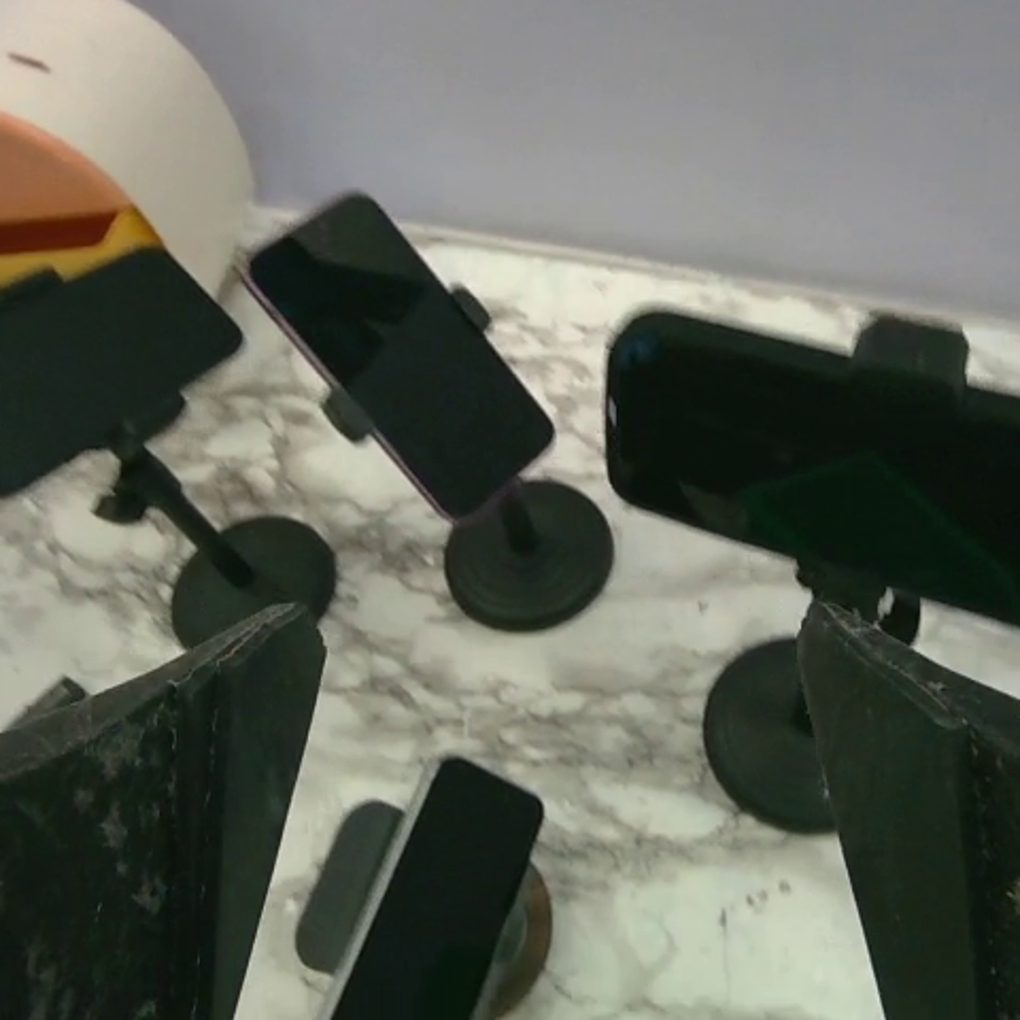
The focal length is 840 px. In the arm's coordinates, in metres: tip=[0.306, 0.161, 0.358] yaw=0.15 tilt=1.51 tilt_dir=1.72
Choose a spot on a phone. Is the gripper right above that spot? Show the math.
Phone: pixel (341, 281)
Going straight down, the gripper lands at: (656, 949)
Offset right in the picture ≈ -0.110 m
Offset up in the picture ≈ 0.224 m
Picture right, in the arm's axes = (cos(yaw), sin(yaw)) = (cos(0.15), sin(0.15)) = (0.989, 0.149)
Picture up, in the arm's axes = (-sin(yaw), cos(yaw)) = (-0.149, 0.989)
Move = offset right × picture right + offset up × picture up = -0.110 × (0.989, 0.149) + 0.224 × (-0.149, 0.989) = (-0.142, 0.205) m
Target = tip + move = (0.306, 0.161) + (-0.142, 0.205) = (0.164, 0.366) m
Length of the move = √((-0.142)² + 0.205²) = 0.249 m
Lined up (within 0.02 m)? 0.249 ≥ 0.02, so no
